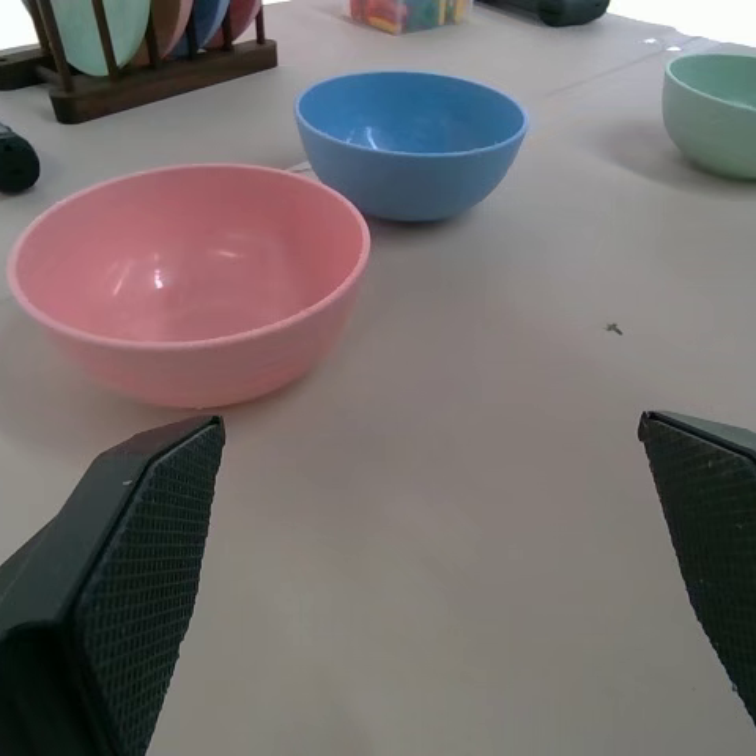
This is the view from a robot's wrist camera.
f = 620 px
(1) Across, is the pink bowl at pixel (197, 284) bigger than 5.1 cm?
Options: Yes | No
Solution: Yes
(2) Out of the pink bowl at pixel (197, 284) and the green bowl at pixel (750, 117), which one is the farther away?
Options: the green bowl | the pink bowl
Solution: the green bowl
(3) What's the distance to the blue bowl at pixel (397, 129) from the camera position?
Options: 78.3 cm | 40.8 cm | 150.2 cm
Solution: 40.8 cm
